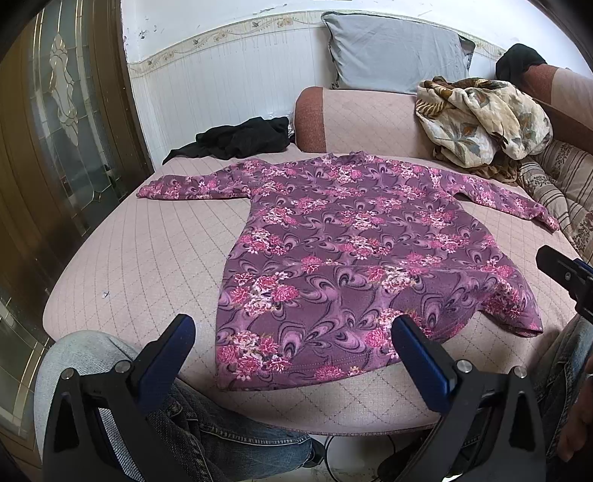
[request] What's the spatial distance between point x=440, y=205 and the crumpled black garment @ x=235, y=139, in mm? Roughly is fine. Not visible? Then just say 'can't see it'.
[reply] 613
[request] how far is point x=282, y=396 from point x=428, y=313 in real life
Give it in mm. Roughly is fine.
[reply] 170
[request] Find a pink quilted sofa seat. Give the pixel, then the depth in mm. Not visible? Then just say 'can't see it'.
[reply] x=152, y=266, 337 millimetres
